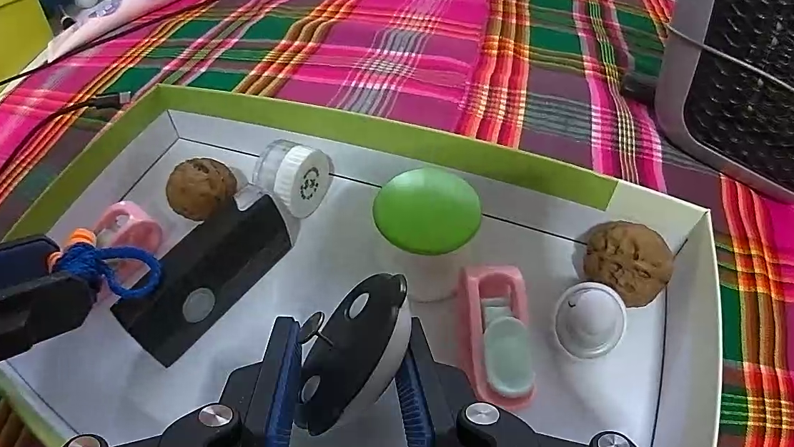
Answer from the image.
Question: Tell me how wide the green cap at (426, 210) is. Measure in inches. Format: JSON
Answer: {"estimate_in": 1.3}

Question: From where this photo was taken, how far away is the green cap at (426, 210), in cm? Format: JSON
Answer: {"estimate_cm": 13.0}

